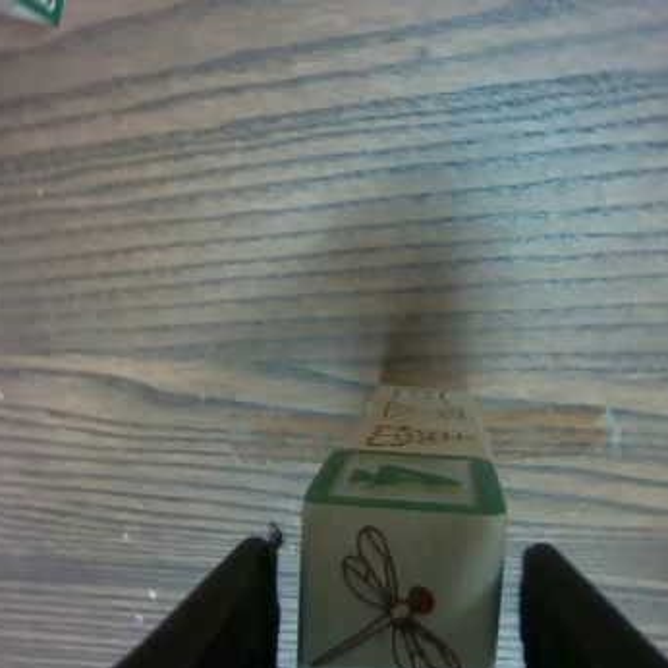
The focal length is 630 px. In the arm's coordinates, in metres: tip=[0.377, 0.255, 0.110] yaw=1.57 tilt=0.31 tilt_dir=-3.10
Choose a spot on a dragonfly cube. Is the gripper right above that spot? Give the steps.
Dragonfly cube: at (406, 508)
Going straight down, the gripper lands at: (414, 575)
Gap right in the image ≈ -0.001 m
Gap up in the image ≈ 0.013 m
Image right, in the arm's axes = (cos(yaw), sin(yaw)) = (cos(1.57), sin(1.57)) = (0.001, 1.000)
Image up, in the arm's axes = (-sin(yaw), cos(yaw)) = (-1.000, 0.001)
Move = gap right × image right + gap up × image up = -0.001 × (0.001, 1.000) + 0.013 × (-1.000, 0.001) = (-0.013, -0.001) m
New position = tip + move = (0.377, 0.255) + (-0.013, -0.001) = (0.364, 0.254) m
Length of the move = √((-0.013)² + (-0.001)²) = 0.013 m
Lined up (within 0.02 m)? 0.013 < 0.02, so yes
